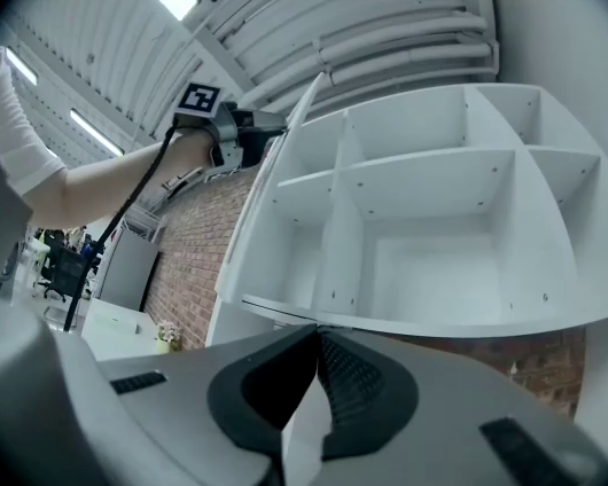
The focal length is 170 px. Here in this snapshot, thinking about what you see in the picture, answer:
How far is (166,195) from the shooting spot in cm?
278.6

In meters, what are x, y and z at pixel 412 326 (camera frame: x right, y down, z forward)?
(0.140, 0.110, 0.189)

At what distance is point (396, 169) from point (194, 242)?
1586 mm

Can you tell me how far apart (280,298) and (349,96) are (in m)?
1.243

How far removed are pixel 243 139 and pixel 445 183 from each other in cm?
44.3

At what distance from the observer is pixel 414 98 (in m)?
0.381

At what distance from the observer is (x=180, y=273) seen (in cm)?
133.0

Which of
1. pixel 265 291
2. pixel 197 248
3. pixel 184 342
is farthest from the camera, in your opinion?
pixel 197 248

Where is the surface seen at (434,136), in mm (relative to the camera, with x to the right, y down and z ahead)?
(470, -391, 472)

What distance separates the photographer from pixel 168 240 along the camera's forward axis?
1928mm

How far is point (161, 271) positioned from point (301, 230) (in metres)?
1.918

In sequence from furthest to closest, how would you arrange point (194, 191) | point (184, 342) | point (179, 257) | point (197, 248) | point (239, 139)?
point (194, 191), point (179, 257), point (197, 248), point (184, 342), point (239, 139)

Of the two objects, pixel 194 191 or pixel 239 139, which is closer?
pixel 239 139

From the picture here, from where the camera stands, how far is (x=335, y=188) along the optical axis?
35.9cm

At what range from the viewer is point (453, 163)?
0.263m

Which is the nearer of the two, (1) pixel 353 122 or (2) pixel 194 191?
(1) pixel 353 122

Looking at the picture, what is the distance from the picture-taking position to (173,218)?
2.187m

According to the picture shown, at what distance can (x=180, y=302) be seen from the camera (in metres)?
1.150

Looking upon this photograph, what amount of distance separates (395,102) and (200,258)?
4.788 feet

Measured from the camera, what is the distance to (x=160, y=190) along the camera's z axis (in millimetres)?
2756

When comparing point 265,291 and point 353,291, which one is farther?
point 265,291

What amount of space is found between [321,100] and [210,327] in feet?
4.499

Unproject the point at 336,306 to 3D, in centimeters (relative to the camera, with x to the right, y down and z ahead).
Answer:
(6.6, 13.1, 33.9)
